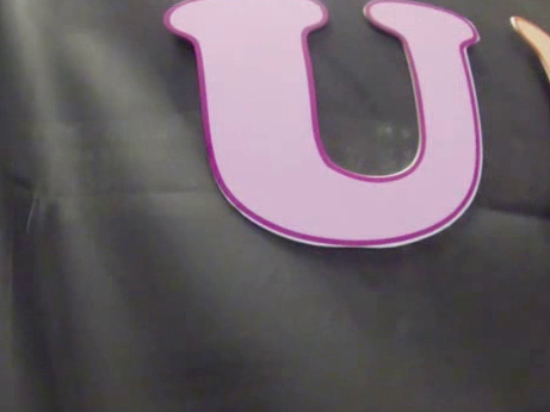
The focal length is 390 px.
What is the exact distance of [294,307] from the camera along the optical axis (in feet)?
1.13

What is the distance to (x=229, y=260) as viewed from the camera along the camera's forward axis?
0.34 meters

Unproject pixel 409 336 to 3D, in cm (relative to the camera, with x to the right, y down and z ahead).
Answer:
(14.1, 13.5, 35.5)

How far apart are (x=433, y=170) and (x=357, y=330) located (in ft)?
0.62

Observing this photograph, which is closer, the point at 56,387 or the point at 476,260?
the point at 56,387

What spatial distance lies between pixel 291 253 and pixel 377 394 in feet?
0.62

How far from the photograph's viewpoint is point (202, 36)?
0.35 metres

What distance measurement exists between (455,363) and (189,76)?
42.1cm

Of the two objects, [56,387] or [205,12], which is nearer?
[56,387]

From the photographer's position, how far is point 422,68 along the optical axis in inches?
14.00

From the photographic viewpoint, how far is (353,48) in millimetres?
356

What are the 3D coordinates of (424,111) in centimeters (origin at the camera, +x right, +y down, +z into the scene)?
(15.0, -11.2, 35.7)

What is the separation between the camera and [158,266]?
0.33 metres

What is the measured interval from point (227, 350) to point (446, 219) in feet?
0.84

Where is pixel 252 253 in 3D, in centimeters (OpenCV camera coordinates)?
(-2.0, 4.8, 34.6)

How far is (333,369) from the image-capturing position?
344 millimetres

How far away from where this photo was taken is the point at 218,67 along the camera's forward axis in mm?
351

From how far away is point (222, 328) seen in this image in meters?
0.34

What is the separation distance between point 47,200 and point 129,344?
17.5cm

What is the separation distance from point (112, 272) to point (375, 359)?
0.27 m
